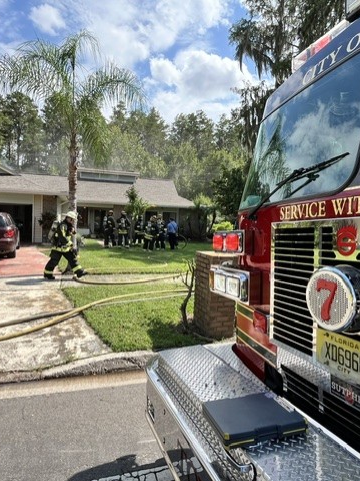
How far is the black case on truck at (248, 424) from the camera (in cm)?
140.8
